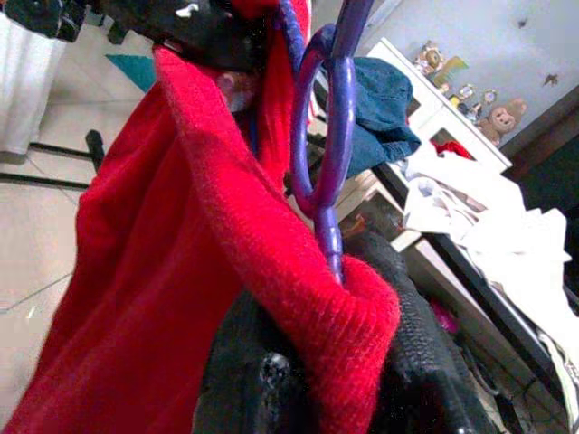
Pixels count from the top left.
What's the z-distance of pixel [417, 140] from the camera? Depth: 63.2 cm.
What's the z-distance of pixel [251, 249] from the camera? Depth: 6.1 cm.
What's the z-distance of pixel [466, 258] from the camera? Depth: 51.4 cm.
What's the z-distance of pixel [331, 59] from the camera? Depth: 6.4 cm.
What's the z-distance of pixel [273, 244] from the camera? Depth: 6.1 cm.
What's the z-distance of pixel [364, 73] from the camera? Depth: 82.7 cm.
